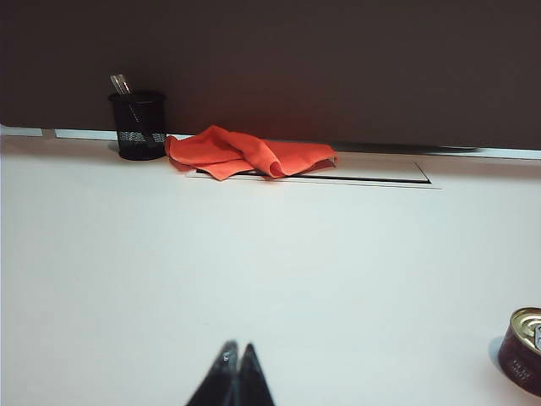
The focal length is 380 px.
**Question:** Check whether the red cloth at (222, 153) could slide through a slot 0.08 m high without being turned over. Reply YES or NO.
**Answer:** YES

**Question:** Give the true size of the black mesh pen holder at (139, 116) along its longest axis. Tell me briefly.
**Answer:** Somewhere around 0.118 m.

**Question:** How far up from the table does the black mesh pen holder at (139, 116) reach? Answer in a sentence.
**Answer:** It's 0.098 m tall.

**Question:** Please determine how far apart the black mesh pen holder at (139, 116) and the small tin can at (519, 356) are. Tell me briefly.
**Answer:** Best guess: 0.601 m.

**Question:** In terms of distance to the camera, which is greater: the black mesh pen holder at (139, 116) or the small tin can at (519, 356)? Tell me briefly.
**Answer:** Probably the black mesh pen holder.

